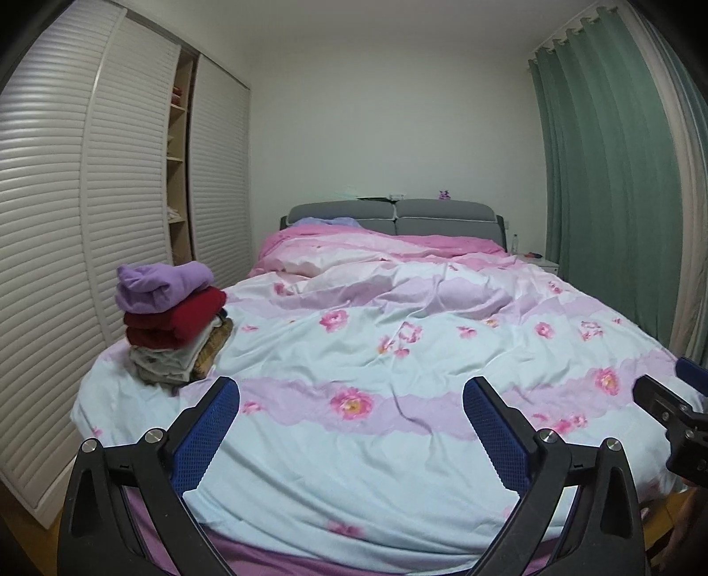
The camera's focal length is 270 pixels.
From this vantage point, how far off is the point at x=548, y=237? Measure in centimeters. 205.2 cm.
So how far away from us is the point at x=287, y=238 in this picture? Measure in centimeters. 144.8 cm.
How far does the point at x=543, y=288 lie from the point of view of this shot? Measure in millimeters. 830 mm.
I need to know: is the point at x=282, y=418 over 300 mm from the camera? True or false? True.
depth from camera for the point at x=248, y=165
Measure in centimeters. 231.8 cm.
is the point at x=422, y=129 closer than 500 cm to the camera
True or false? True.
